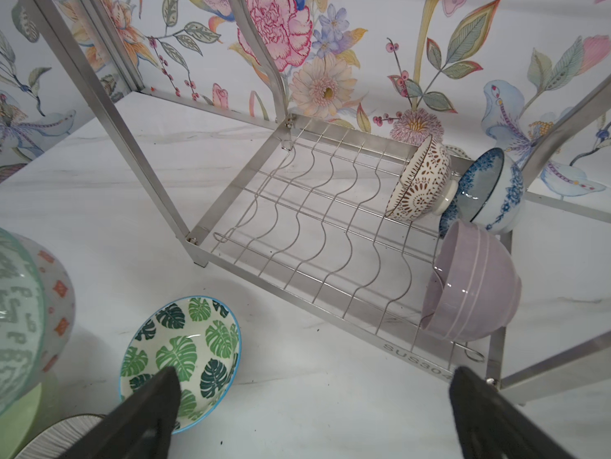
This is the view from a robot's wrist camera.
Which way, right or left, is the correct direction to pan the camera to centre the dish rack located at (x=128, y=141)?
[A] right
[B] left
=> B
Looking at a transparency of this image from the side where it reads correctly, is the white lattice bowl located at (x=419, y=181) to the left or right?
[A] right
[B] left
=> A
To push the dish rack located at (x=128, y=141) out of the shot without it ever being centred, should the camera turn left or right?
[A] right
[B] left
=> A
